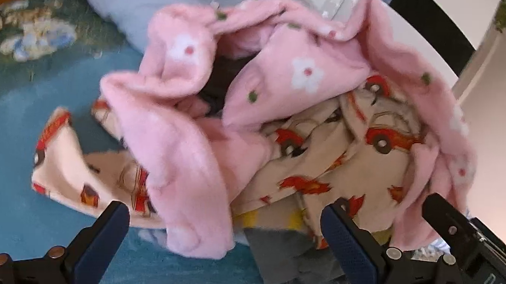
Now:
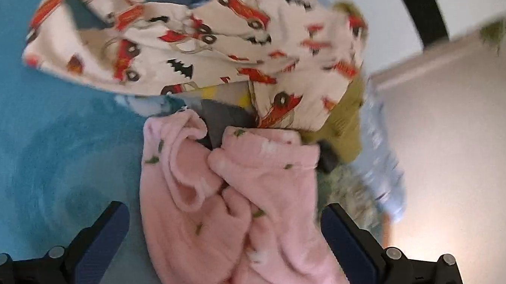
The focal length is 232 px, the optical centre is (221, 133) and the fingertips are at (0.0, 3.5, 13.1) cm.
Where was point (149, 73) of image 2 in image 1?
[171, 204]
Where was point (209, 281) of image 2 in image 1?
out of view
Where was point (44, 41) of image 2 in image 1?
[51, 167]
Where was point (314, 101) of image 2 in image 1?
[380, 195]
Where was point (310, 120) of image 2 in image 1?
[378, 218]
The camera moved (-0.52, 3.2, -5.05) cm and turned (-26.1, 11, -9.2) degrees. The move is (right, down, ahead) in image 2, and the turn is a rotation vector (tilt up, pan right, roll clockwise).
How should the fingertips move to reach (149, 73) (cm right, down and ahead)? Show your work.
Same point in image 1: (171, 204)
Lens distortion: too large to triangulate
Depth ≈ 29.8 cm
Right of the camera ≈ -9.9 cm
Down from the camera ≈ -8.2 cm
From the fingertips = (right, down, depth) - fingertips = (-9.9, -8.2, 29.8) - (0.0, 3.5, 13.1) = (-9.9, -11.7, 16.7) cm
Would closing now pinch that exact spot? no
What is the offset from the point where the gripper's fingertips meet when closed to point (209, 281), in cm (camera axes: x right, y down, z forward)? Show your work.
Same point in image 1: out of view, so can't triangulate
Depth ≈ 22.3 cm
Right of the camera ≈ -1.4 cm
Down from the camera ≈ 16.8 cm
From the fingertips = (right, down, depth) - fingertips = (-1.4, 16.8, 22.3) - (0.0, 3.5, 13.1) = (-1.4, 13.3, 9.2) cm
Would closing now pinch that exact spot? no
